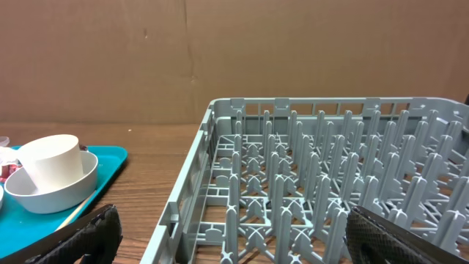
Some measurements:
[INFO] finger-to-cup gap: 34.3 cm
